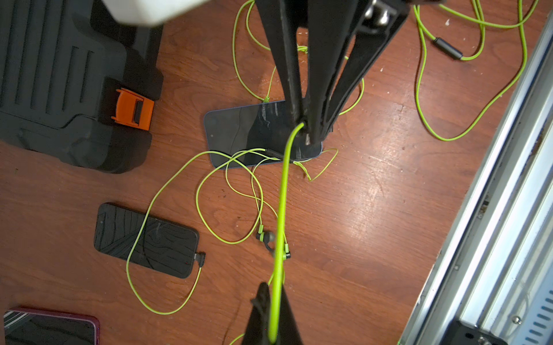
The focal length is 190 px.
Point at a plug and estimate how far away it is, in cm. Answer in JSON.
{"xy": [200, 258], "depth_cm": 27.9}
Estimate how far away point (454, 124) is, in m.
0.241
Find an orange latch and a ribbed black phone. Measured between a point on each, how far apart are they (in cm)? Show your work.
Orange latch: at (133, 108), depth ≈ 21.9 cm
Ribbed black phone: at (143, 239), depth ≈ 28.4 cm
Gap across the image ≈ 16.2 cm
Depth gap = 28.4 - 21.9 = 6.5 cm
Distance = √(gap across the image² + depth gap²) = √(16.2² + 6.5²) = 17.5 cm
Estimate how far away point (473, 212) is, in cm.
26.0
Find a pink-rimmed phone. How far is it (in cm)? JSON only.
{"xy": [45, 328], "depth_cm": 30.6}
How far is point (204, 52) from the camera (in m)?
0.261
